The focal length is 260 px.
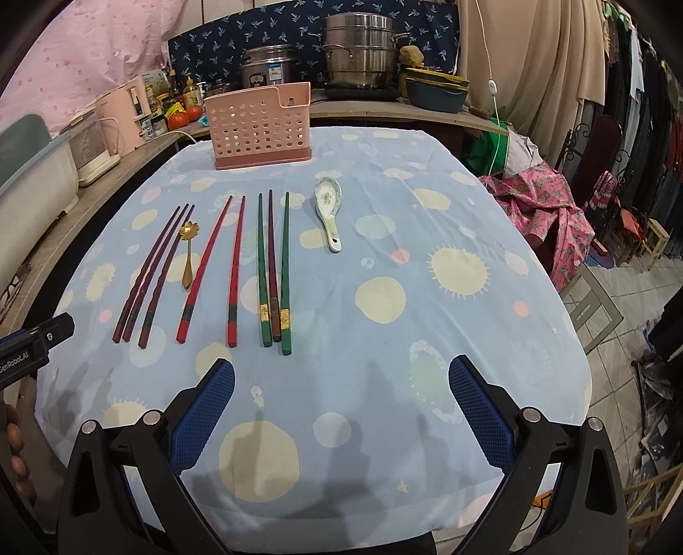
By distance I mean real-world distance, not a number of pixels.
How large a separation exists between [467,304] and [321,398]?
0.498 ft

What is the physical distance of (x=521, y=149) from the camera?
29.94 inches

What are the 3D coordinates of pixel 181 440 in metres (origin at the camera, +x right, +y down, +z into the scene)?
(-0.051, 0.048, 0.061)

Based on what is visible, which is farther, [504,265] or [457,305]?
[504,265]

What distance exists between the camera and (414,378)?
180 mm

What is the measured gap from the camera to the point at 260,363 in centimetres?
18.8

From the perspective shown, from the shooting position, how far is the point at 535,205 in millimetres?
713

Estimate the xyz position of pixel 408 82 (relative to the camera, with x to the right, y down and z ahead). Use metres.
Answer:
(0.224, -0.706, 0.690)

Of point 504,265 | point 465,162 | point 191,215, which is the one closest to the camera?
point 504,265

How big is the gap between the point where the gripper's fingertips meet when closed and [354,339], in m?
0.075

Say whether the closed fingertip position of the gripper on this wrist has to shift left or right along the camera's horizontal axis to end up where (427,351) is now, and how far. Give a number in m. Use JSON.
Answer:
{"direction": "right", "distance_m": 0.064}

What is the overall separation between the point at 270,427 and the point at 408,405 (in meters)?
0.096

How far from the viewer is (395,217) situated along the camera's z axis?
30.7 centimetres

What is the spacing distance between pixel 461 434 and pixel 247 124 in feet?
1.641

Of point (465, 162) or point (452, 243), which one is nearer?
point (452, 243)

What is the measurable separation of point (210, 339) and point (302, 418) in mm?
103

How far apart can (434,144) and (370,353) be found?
1.769 feet

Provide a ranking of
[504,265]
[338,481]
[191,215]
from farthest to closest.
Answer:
1. [191,215]
2. [504,265]
3. [338,481]

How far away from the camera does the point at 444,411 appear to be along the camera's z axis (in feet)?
0.530

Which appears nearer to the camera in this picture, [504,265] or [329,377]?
[329,377]

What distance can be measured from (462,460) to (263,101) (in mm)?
513

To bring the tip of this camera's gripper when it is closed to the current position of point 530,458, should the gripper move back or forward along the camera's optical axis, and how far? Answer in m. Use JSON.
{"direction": "back", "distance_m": 0.083}

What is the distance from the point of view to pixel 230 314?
0.701ft

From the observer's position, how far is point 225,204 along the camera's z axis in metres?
0.336

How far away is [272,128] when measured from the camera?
381mm

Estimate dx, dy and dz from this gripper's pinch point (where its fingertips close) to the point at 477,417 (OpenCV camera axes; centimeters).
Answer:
(5.0, 1.3, -4.7)

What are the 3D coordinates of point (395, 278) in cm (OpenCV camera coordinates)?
(4.9, -0.8, 24.4)
